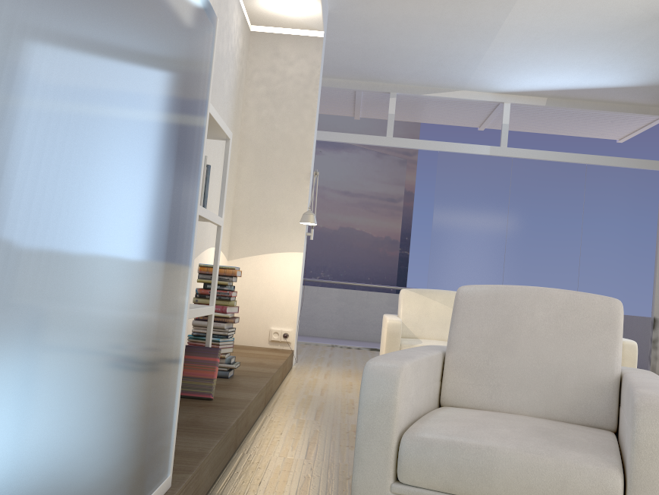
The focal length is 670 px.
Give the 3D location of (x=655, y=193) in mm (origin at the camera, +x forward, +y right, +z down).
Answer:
(8944, 4362, -725)

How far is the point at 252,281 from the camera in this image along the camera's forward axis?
6.39 meters

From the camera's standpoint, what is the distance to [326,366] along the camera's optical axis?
21.9ft

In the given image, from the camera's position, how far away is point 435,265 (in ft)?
29.4

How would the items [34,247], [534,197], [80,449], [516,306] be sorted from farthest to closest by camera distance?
1. [534,197]
2. [516,306]
3. [80,449]
4. [34,247]

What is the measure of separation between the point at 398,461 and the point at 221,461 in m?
0.92

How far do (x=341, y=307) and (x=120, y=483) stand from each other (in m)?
8.59

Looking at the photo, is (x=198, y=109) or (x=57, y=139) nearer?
(x=57, y=139)

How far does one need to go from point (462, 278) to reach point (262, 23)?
430 centimetres

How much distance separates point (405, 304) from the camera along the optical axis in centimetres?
640

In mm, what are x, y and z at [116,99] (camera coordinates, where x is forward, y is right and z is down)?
(1257, -396, -274)

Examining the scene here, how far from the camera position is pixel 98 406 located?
1308 mm

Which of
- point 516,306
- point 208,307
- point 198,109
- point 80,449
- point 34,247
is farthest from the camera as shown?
point 208,307

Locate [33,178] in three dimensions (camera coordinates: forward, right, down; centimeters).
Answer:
(96, -42, -10)

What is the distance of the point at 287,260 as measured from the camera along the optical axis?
6.39 metres

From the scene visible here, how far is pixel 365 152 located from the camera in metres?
15.4

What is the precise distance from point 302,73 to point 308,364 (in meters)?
2.85

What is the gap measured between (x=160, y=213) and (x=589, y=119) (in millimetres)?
9118

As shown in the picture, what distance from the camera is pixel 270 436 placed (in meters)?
3.42

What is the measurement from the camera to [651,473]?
1.78m

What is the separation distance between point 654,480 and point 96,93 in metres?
1.66

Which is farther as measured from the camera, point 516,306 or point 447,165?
point 447,165
